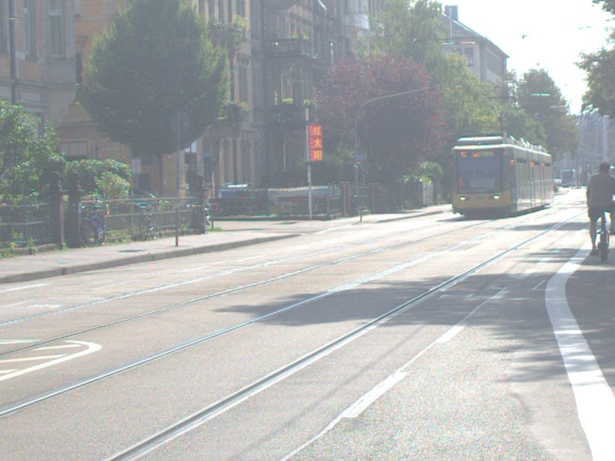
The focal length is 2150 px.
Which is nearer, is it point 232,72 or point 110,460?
point 110,460

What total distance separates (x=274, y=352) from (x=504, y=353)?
82.2 inches

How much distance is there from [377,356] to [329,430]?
4997mm

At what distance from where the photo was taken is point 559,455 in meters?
11.4

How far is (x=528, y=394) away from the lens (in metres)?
14.6

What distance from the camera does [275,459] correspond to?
11.3 meters

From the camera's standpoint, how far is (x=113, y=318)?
24.0m

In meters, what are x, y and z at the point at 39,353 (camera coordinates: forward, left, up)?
(19.29, 2.41, -1.10)

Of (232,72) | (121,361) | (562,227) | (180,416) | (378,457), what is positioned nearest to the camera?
(378,457)

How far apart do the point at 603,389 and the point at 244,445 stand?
3.44 m

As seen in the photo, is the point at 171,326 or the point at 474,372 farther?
the point at 171,326

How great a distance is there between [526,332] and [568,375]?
448cm

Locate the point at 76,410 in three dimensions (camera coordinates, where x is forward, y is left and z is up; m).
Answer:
(14.36, 1.54, -1.20)

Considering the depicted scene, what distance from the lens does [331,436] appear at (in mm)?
12268

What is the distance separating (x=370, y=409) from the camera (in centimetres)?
1375

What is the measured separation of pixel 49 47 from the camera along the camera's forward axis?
233ft

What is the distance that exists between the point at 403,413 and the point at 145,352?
607 cm

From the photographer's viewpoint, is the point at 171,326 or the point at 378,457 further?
the point at 171,326

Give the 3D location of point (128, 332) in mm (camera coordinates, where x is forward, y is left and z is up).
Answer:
(21614, 1801, -1021)

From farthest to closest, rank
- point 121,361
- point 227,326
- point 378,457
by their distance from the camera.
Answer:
1. point 227,326
2. point 121,361
3. point 378,457

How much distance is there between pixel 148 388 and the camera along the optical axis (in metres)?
15.7

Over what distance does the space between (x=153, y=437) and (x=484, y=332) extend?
26.0 ft

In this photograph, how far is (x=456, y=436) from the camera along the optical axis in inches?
478
